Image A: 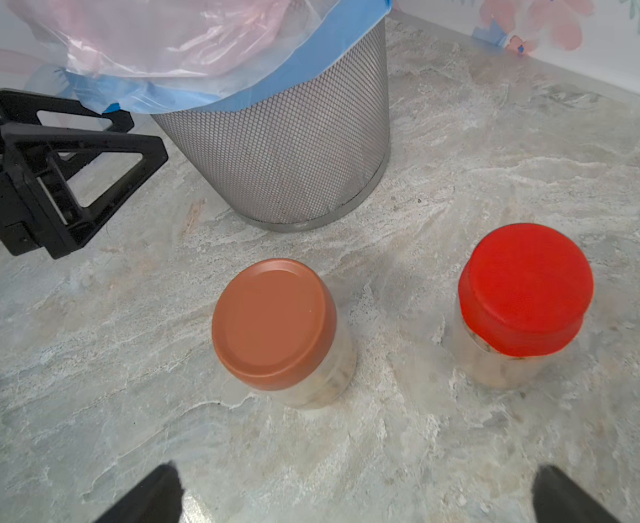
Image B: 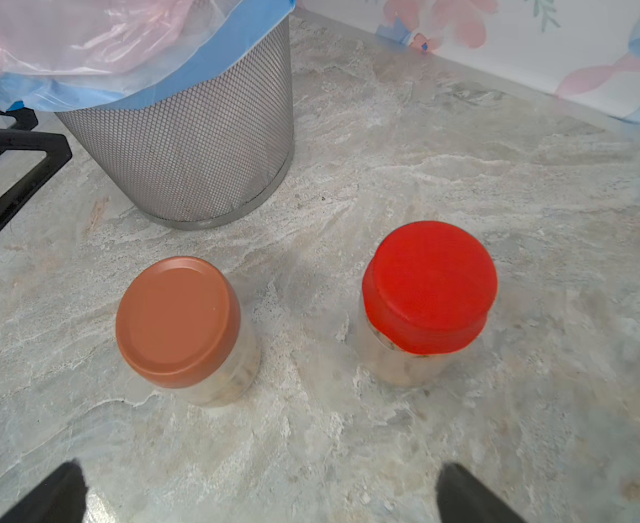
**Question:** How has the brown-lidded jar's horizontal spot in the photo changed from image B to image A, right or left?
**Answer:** right

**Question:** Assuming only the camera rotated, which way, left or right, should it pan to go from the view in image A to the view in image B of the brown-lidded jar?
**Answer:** right

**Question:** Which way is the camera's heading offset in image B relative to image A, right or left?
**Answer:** right

